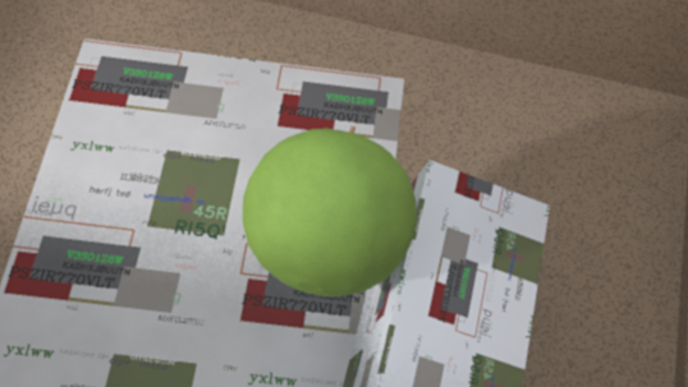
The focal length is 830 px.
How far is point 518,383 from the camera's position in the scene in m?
0.383

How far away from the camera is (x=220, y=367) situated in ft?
1.481

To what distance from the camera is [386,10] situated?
554mm

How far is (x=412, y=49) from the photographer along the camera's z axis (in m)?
0.562

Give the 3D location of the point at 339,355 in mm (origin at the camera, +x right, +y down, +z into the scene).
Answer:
(-2, 89, 456)

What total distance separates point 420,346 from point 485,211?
0.269ft

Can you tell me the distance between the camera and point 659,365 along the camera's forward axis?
458mm

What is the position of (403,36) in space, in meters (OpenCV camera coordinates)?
(0.041, -0.106, 0.567)

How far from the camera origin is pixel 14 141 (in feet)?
1.697

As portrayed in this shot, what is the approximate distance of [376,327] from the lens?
15.87 inches

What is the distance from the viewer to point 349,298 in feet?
1.552

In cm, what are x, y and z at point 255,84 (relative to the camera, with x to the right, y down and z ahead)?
(-5.7, -7.0, 54.3)

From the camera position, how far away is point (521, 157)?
1.715ft
